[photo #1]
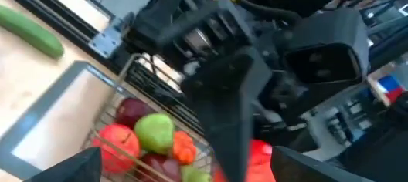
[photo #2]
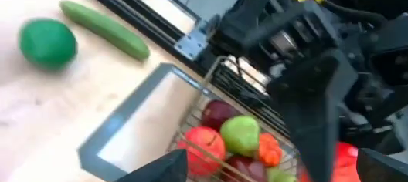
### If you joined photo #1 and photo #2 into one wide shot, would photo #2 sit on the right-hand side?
no

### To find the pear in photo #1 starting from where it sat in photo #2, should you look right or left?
left

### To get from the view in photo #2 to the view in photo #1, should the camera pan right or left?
right

